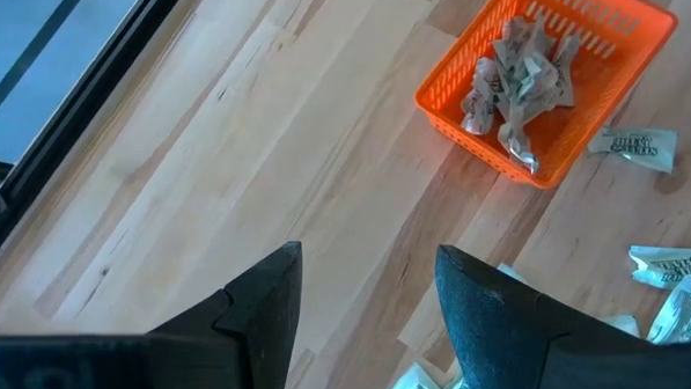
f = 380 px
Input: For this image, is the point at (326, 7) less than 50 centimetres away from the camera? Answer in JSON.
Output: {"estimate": true}
